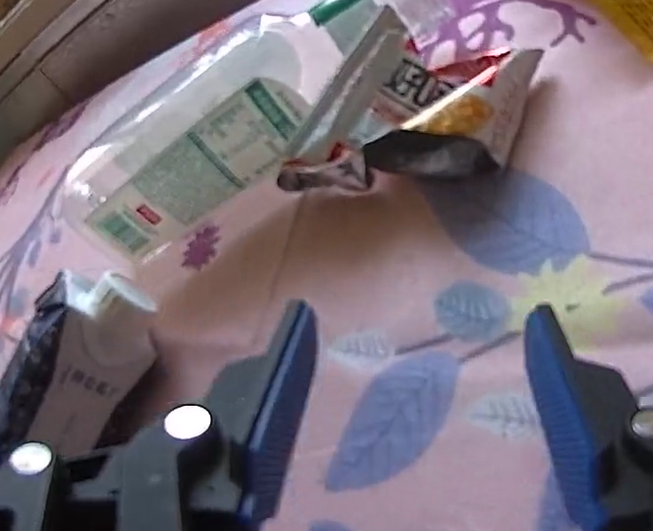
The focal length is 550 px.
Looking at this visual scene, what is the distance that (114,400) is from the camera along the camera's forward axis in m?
0.213

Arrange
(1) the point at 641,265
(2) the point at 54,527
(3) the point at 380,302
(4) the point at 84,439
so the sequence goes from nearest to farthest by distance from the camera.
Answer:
(2) the point at 54,527
(1) the point at 641,265
(3) the point at 380,302
(4) the point at 84,439

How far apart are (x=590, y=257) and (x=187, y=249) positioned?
0.192 metres

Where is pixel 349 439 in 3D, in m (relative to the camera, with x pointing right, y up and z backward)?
(0.006, -0.054, -0.163)

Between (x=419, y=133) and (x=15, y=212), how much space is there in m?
0.504

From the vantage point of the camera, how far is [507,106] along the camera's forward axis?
0.178 meters

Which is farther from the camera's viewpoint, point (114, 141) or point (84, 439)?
point (114, 141)

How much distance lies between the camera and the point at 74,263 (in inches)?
13.70

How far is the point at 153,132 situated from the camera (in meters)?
0.224

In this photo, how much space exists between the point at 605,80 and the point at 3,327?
0.427 meters

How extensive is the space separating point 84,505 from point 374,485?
0.094m

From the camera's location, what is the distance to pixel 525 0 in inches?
8.87

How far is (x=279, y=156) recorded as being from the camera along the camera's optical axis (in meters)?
0.230

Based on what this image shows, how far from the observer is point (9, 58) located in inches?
26.48

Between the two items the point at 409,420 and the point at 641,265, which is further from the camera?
the point at 409,420

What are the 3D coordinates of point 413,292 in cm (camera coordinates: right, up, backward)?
(2.8, -0.9, -17.7)

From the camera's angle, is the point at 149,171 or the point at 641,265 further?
the point at 149,171

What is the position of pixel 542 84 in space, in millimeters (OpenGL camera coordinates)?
(82, 69, -190)

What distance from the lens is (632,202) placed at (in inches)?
5.68

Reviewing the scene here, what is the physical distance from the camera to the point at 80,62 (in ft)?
2.272

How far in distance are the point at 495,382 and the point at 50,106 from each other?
807 millimetres

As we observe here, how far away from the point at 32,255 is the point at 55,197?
0.066 meters

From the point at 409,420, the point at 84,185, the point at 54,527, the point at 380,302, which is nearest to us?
the point at 54,527
